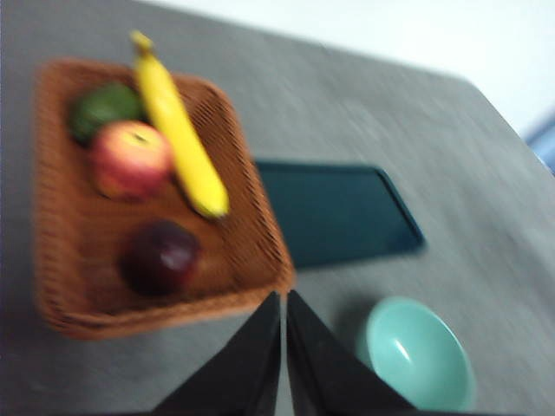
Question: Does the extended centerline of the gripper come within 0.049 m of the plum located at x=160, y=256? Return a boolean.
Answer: False

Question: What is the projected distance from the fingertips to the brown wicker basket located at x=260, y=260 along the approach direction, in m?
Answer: 0.227 m.

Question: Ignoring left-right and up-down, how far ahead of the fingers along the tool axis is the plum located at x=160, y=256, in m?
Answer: 0.167 m.

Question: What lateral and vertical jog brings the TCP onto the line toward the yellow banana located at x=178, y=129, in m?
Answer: Left: 0.110 m, up: 0.005 m.

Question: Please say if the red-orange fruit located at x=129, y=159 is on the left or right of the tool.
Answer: Left.

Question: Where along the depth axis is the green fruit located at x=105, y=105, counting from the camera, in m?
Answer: 0.379 m.

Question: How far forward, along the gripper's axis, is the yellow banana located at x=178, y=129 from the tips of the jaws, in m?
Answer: 0.305 m.

